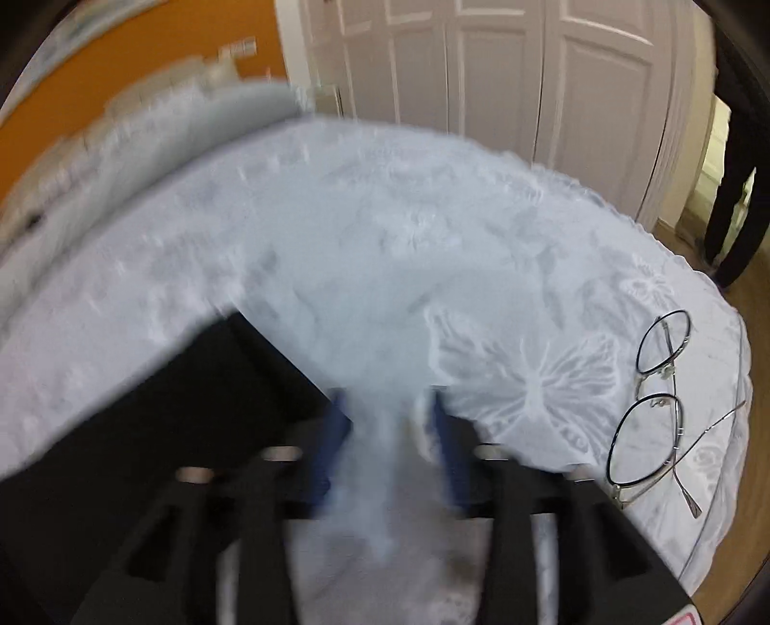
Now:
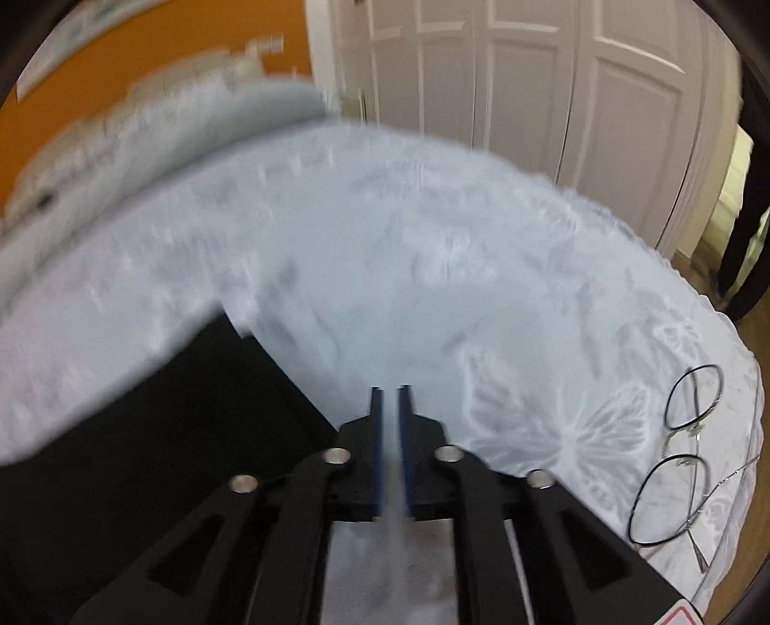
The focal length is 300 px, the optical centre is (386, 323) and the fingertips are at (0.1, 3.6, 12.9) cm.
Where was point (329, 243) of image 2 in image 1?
[306, 229]
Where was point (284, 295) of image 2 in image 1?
[267, 278]
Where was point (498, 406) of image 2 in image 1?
[463, 356]
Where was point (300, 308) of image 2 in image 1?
[281, 288]
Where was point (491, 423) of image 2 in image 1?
[456, 372]
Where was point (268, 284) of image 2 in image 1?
[253, 270]
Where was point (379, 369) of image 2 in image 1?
[353, 331]
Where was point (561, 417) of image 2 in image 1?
[525, 363]
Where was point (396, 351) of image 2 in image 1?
[367, 315]
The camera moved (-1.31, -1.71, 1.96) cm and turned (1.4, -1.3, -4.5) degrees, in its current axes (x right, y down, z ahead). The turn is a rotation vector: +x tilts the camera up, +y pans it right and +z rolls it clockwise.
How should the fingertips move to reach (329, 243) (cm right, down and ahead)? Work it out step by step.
Same point in image 1: (306, 229)
Lens distortion: too large to triangulate
Depth by eye: about 24.2 cm
Right of the camera: about -4.8 cm
Down from the camera: about -6.7 cm
From the fingertips = (right, down, depth) - fingertips = (-4.8, -6.7, 24.2) - (0.1, 3.6, 12.9) = (-4.9, -10.3, 11.3) cm
If I closed now, would that point be between the fingertips? no
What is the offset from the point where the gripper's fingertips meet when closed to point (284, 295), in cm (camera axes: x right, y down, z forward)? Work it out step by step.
Same point in image 1: (267, 278)
Lens distortion: too large to triangulate
Depth by eye: about 20.3 cm
Right of the camera: about -7.2 cm
Down from the camera: about -1.9 cm
From the fingertips = (right, down, depth) - fingertips = (-7.2, -1.9, 20.3) - (0.1, 3.6, 12.9) = (-7.3, -5.5, 7.4) cm
If I closed now, would that point be between the fingertips? no
